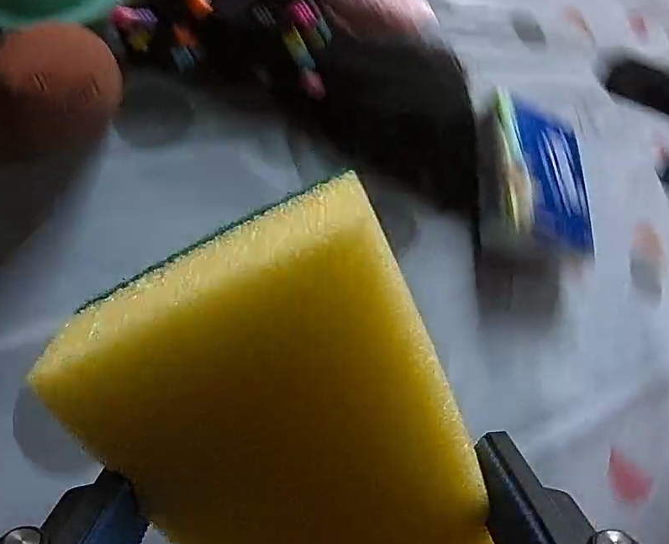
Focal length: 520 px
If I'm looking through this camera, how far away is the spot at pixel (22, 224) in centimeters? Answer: 15.5 centimeters
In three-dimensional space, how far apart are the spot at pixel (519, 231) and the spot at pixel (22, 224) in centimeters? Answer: 18.7 centimeters
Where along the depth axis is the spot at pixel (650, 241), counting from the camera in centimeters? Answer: 27.3 centimeters
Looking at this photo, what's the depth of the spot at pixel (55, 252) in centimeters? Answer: 15.7 centimeters
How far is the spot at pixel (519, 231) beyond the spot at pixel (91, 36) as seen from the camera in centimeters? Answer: 4.9 centimeters
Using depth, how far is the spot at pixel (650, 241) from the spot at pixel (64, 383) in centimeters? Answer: 31.0 centimeters
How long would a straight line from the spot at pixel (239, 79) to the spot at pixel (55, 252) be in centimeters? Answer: 10.2 centimeters
